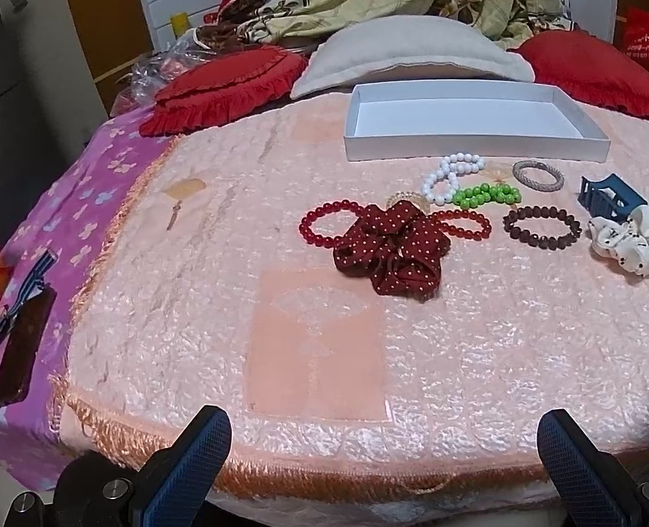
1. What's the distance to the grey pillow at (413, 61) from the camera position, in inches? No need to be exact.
approx. 22in
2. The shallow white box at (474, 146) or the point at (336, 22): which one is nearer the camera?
the shallow white box at (474, 146)
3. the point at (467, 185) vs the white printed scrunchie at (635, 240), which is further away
the point at (467, 185)
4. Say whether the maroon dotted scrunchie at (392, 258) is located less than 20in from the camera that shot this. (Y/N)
Y
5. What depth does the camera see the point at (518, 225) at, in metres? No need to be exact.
approx. 0.32m
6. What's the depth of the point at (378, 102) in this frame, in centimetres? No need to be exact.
approx. 57cm
